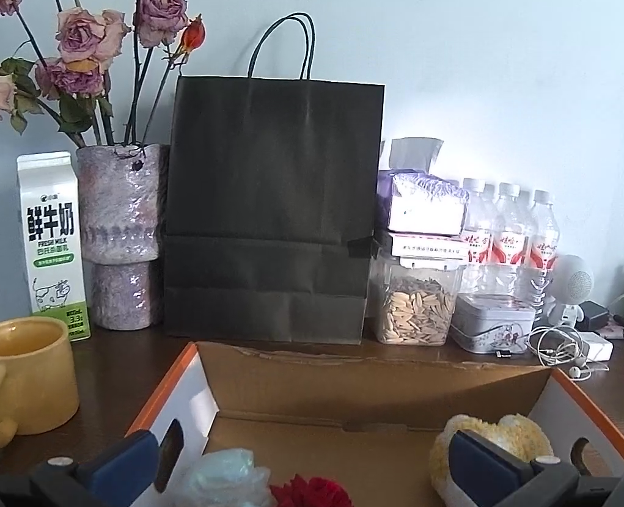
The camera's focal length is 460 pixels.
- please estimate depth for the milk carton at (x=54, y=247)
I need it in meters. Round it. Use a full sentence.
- The camera is separated from the milk carton at (x=54, y=247) by 0.48 m.
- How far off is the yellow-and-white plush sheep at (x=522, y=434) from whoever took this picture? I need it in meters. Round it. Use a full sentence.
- Along the camera's viewing axis, the yellow-and-white plush sheep at (x=522, y=434) is 0.29 m out.
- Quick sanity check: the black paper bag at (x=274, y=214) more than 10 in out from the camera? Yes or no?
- yes
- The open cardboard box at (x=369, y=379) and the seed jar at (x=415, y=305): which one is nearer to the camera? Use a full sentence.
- Of the seed jar at (x=415, y=305) and the open cardboard box at (x=369, y=379), the one nearer the lens is the open cardboard box.
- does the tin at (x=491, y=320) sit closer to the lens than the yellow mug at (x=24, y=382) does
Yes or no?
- no
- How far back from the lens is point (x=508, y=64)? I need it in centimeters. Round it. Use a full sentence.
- The distance from the camera to point (x=508, y=64) is 63 cm.
